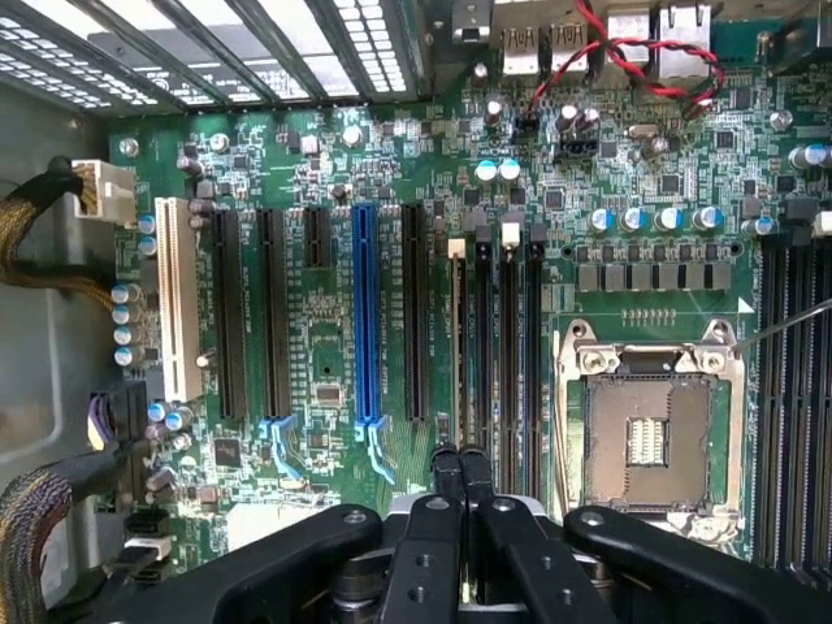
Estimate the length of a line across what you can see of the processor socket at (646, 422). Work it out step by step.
True size: about 7.7 cm
Endpoints: (554, 422), (742, 422)
Apparent size = 742 - 554 = 188 px
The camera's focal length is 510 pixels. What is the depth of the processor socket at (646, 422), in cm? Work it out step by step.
Depth = focal length * true size / apparent size = 510 * 7.7 / 188 = 20.9 cm
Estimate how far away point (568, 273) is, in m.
0.211
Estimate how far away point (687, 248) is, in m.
0.205
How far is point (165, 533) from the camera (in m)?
0.235
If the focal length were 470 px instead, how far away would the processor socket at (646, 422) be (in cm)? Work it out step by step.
Depth = focal length * true size / apparent size = 470 * 7.7 / 188 = 19.2 cm
